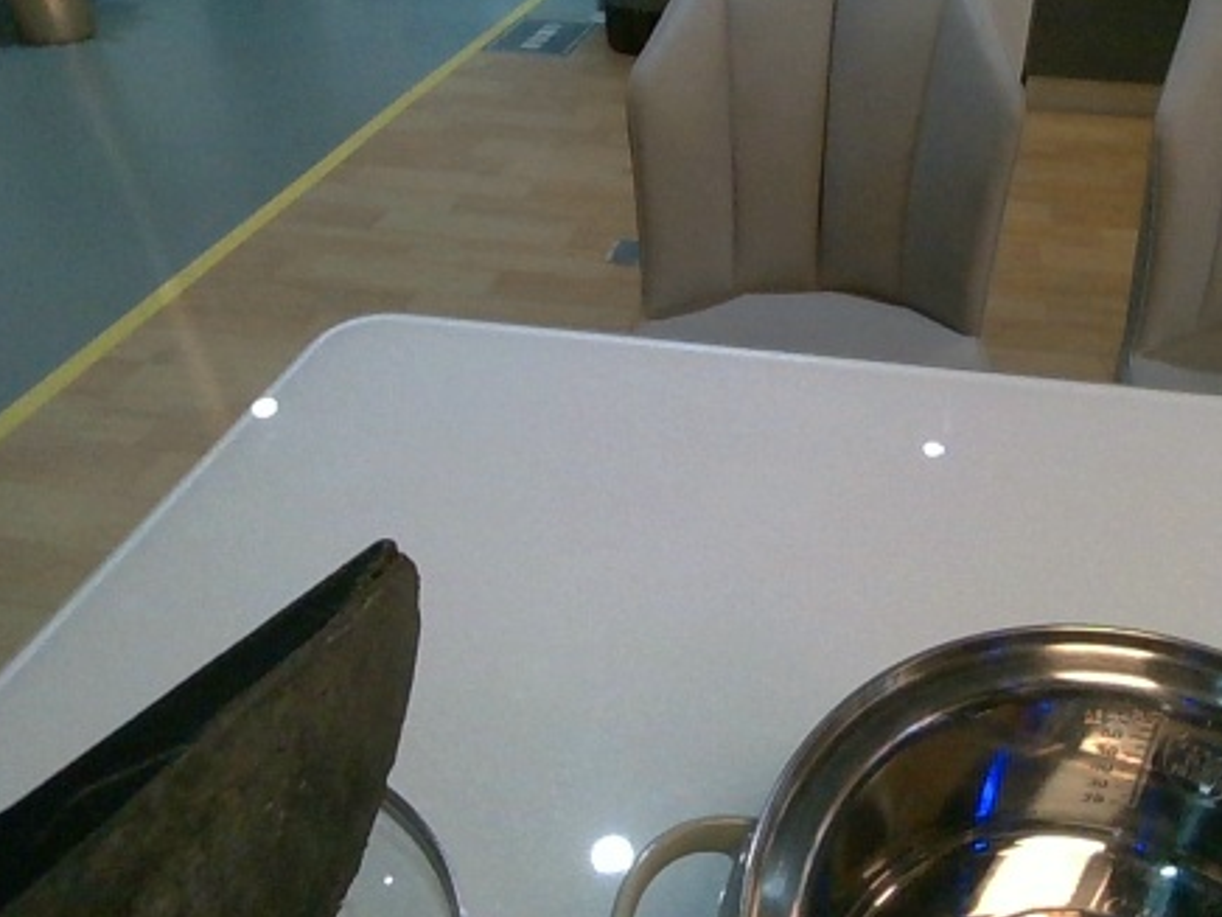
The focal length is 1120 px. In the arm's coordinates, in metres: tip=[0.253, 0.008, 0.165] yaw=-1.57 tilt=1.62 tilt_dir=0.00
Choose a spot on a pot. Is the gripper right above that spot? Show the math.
Pot: at (802, 814)
Spot straight below the gripper: below the image
Error right in the image ~ 0.009 m
Error up in the image ~ 0.159 m
Image right, in the arm's axes = (cos(yaw), sin(yaw)) = (cos(-1.57), sin(-1.57)) = (0.001, -1.000)
Image up, in the arm's axes = (-sin(yaw), cos(yaw)) = (1.000, 0.001)
Move = error right * image right + error up * image up = 0.009 * (0.001, -1.000) + 0.159 * (1.000, 0.001) = (0.159, -0.009) m
New position = tip + move = (0.253, 0.008) + (0.159, -0.009) = (0.412, -0.001) m
Distance to move = sqrt(0.159**2 + (-0.009)**2) = 0.159 m
Lined up (within 0.02 m)? 0.159 >= 0.02, so no
